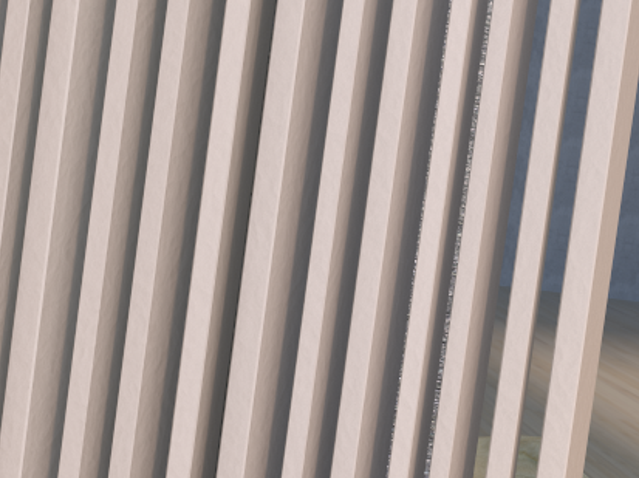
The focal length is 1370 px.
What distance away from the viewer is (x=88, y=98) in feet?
2.39

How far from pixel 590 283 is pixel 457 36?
6.1 inches

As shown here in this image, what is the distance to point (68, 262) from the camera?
2.41ft

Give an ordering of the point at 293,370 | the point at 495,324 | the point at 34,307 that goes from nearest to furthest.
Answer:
the point at 34,307 < the point at 293,370 < the point at 495,324

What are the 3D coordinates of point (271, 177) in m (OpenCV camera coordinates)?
(-0.03, -0.03, 0.73)

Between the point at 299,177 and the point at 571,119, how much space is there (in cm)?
933

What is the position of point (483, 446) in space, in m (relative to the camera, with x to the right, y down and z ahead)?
(0.45, 0.57, 3.84)

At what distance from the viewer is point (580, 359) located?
2.51ft

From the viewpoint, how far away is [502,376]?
0.76 metres

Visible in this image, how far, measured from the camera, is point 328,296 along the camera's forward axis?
2.45ft

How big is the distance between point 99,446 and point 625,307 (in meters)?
9.14

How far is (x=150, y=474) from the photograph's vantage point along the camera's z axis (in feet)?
2.49

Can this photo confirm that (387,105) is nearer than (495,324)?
Yes

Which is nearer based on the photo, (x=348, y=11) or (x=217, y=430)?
(x=348, y=11)

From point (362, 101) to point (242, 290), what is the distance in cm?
12

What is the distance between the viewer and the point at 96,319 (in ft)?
2.37

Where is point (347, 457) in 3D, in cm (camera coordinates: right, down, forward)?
(1, 12, 75)

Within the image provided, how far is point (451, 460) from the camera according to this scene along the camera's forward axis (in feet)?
2.49

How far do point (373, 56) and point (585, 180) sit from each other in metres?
0.14

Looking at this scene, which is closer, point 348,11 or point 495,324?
point 348,11

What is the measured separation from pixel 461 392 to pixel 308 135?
0.16 metres

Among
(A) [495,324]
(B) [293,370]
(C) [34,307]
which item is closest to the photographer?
(C) [34,307]

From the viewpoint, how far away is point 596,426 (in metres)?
5.26
